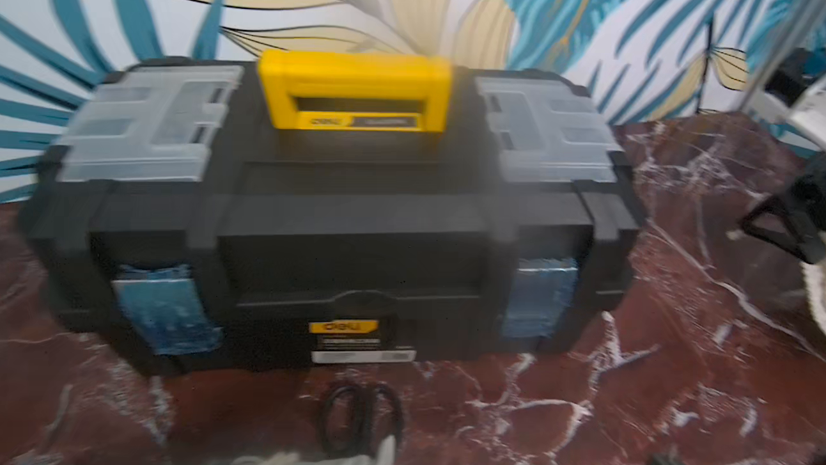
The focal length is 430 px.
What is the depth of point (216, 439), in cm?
33.7
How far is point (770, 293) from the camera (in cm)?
48.9
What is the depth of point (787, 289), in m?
0.50
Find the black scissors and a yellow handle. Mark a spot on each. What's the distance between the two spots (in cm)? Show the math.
Black scissors: at (358, 417), depth ≈ 35.6 cm
Yellow handle: at (355, 74), depth ≈ 27.4 cm
Gap across the image ≈ 23.8 cm
Depth gap = 35.6 − 27.4 = 8.2 cm
Straight-line distance = √(gap across the image² + depth gap²) = √(23.8² + 8.2²) = 25.2 cm
